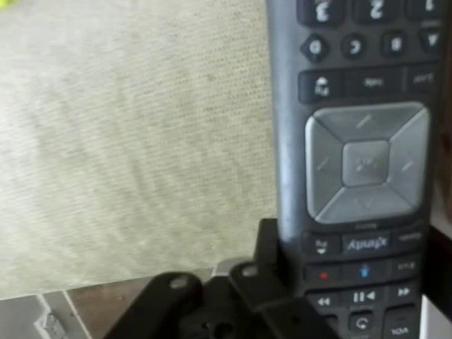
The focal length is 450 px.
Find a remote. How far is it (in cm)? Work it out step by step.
Pixel: (367, 165)
Opposite edges: (276, 152), (433, 152)
Apparent size = 433 - 276 = 157 px
Physical size ~ 4.7 cm
Depth = focal length * physical size / apparent size = 450 * 4.7 / 157 = 13.5 cm
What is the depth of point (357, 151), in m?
0.135
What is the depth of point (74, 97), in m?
0.328
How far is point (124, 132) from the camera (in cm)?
32.4
